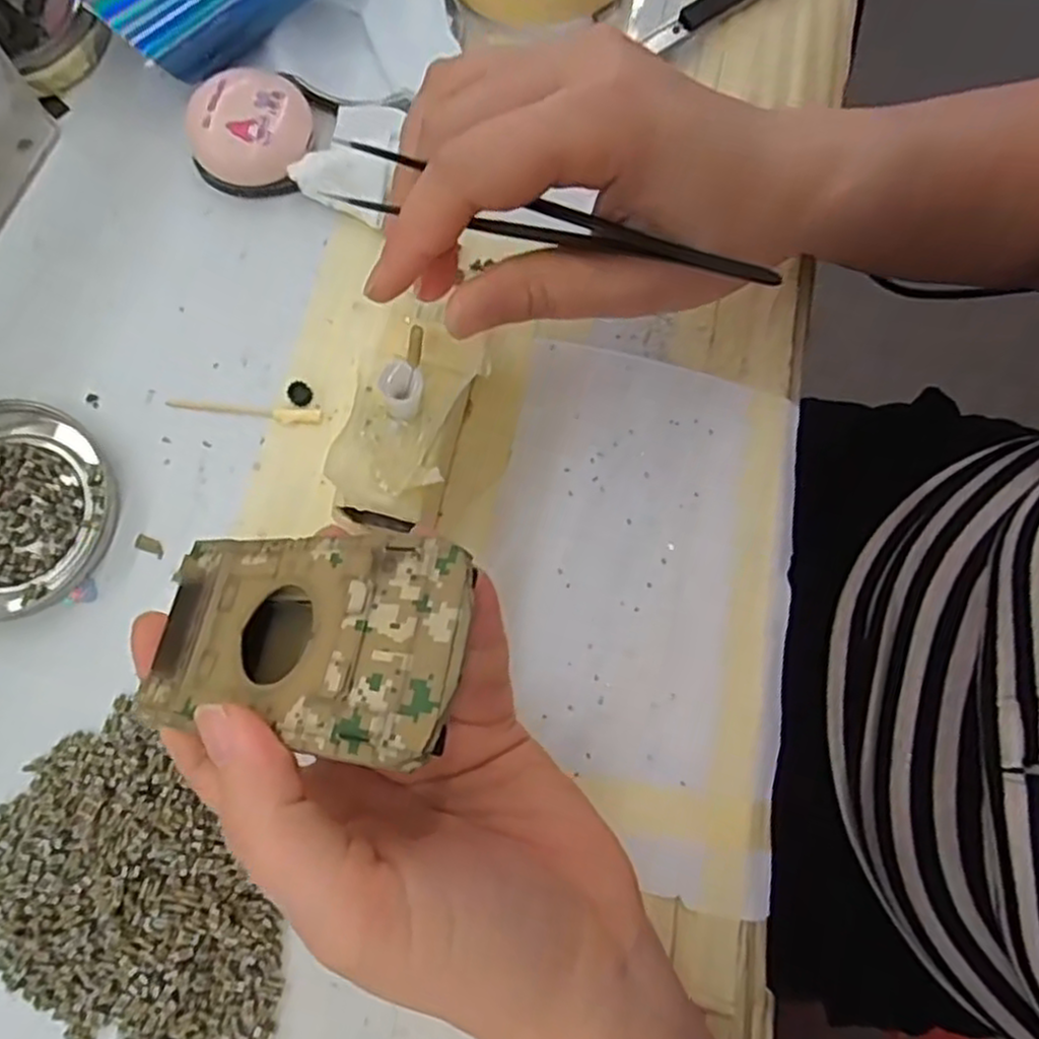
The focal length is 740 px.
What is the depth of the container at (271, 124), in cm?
29.9
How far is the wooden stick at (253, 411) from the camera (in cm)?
28.0
